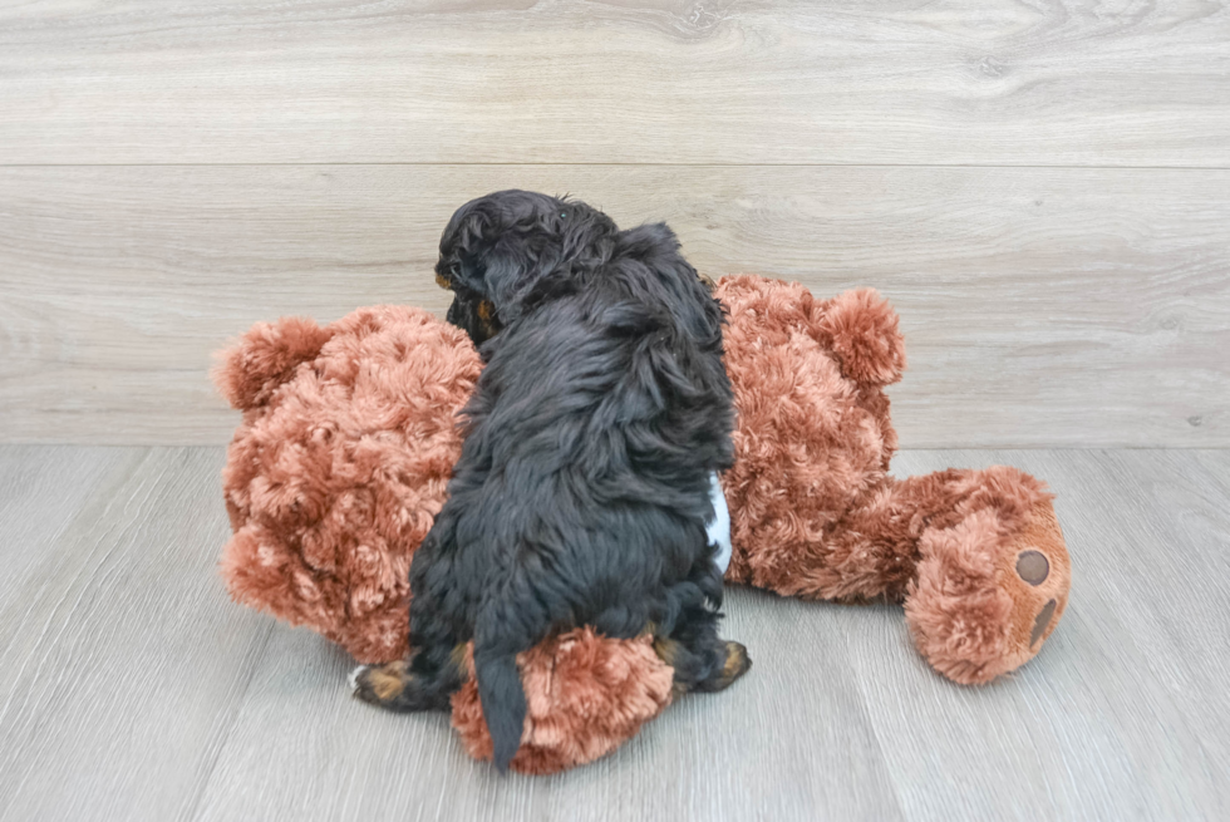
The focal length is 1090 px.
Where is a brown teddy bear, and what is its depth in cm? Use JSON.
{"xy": [786, 502], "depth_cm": 60.7}
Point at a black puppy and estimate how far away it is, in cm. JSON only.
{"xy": [571, 457], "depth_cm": 50.2}
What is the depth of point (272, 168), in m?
0.72
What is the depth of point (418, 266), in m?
0.74
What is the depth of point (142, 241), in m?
0.75
